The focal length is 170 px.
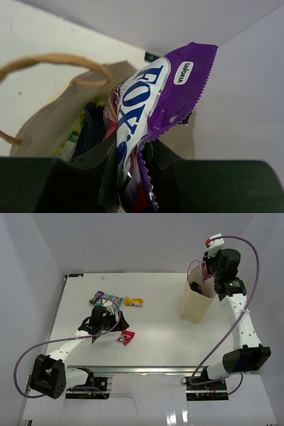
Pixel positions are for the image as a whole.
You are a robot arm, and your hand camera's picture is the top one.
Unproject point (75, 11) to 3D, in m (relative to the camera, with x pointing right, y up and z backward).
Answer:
(-0.168, 0.247, -0.434)

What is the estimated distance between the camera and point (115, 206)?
86 mm

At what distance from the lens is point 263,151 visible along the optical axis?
0.316 meters

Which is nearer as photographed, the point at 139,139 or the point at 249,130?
the point at 139,139

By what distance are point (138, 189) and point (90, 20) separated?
0.487 metres

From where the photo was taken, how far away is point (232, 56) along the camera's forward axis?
1.415ft

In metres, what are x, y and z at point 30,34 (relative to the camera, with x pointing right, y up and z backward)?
(-0.269, 0.180, -0.414)

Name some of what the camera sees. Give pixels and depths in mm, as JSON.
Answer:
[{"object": "bag", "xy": [49, 120], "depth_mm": 188}]

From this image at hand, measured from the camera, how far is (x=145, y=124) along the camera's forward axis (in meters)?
0.089

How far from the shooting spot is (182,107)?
0.088 metres

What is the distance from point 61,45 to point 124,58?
6.60 inches

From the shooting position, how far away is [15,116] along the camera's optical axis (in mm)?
366

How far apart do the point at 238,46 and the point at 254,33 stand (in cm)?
4.1

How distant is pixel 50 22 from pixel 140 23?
0.750ft

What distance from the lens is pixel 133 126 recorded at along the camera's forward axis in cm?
9.1

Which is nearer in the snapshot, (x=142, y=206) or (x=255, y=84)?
(x=142, y=206)

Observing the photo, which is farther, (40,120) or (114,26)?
(114,26)

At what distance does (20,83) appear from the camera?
0.383m
